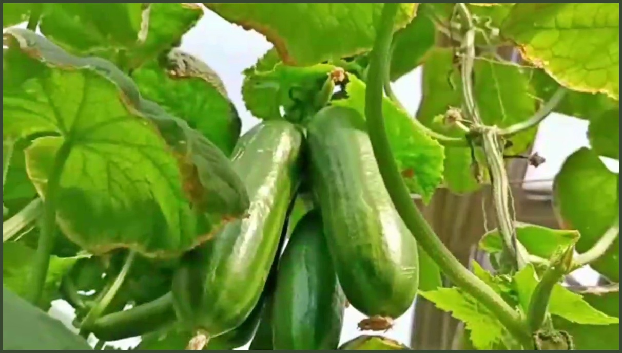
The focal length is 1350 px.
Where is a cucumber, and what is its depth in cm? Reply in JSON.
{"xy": [244, 240], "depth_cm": 89.8}
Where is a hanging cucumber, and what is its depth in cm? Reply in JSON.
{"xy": [361, 218], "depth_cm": 92.3}
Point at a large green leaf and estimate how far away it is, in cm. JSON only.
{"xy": [114, 155], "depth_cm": 87.5}
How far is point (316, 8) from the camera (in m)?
0.892
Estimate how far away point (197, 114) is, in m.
1.077
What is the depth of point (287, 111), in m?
1.106
